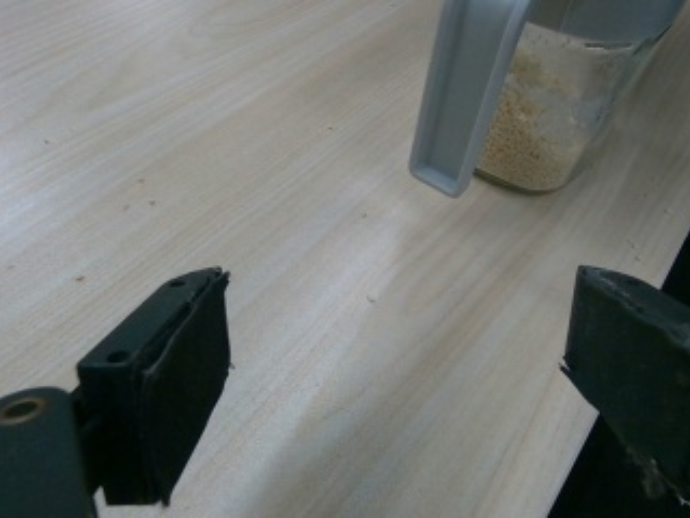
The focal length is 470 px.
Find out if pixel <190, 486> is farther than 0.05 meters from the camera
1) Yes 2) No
1
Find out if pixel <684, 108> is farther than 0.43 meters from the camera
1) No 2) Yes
1
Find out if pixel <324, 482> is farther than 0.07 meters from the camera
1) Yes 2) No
1
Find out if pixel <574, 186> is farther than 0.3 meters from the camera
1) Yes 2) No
2
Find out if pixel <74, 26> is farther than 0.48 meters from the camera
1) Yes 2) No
2
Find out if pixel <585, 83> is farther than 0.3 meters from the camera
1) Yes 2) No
2
